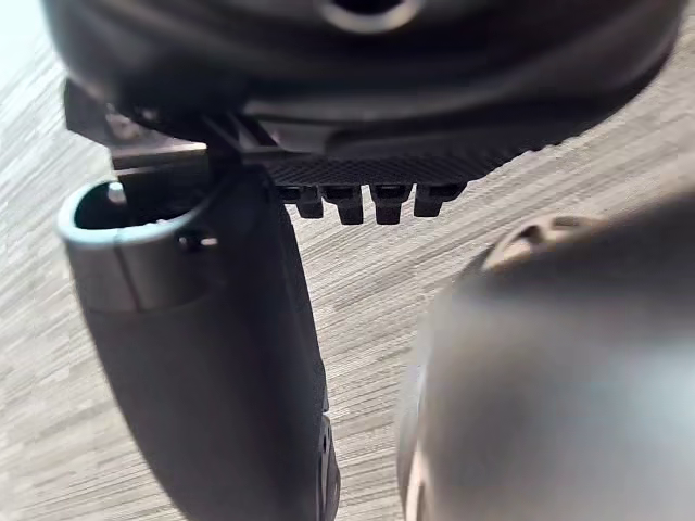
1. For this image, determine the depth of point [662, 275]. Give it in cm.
14.4
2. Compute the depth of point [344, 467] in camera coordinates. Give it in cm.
60.3
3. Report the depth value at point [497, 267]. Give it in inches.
7.3
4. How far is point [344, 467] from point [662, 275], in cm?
60.9
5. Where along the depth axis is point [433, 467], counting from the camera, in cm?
10.1
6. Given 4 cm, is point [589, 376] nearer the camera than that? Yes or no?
no
